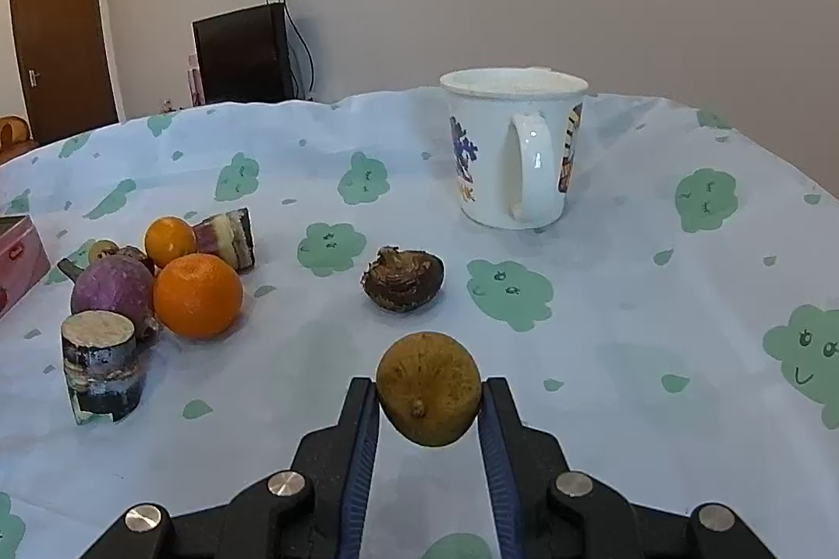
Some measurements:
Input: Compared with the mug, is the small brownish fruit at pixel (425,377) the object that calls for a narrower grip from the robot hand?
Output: yes
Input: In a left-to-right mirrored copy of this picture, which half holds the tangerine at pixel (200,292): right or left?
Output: right
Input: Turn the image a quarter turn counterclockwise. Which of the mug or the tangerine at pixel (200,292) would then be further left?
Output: the mug
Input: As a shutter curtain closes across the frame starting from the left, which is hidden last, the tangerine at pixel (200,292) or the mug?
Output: the mug
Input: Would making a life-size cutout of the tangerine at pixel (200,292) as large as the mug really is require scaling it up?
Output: yes
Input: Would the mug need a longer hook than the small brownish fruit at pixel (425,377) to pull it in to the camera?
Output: yes
